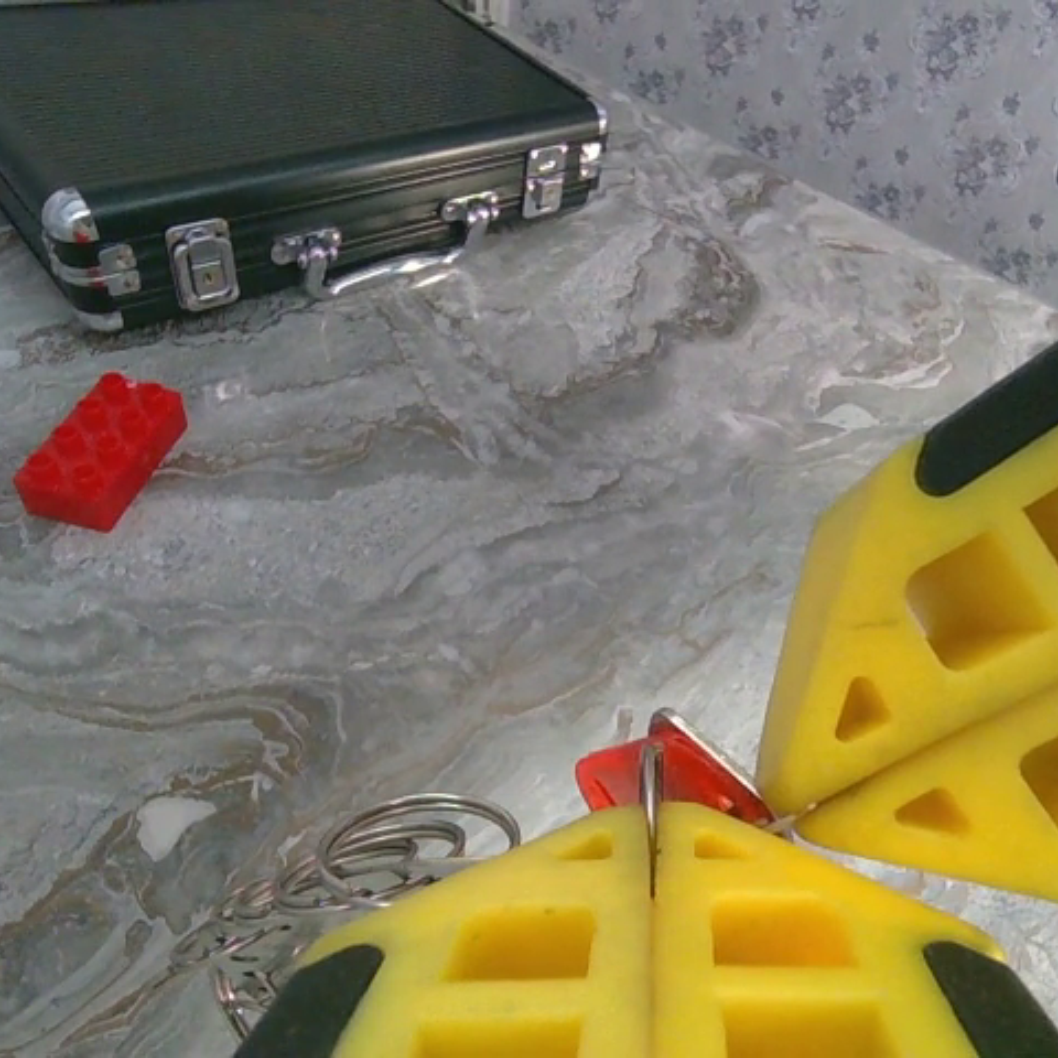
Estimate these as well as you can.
Is the red studded block @ (x=82, y=479) closer to the image's right edge than to its left edge?
no
Where would you grab the red studded block @ (x=82, y=479), its left or right side, to pull it in toward the middle of the image?
right
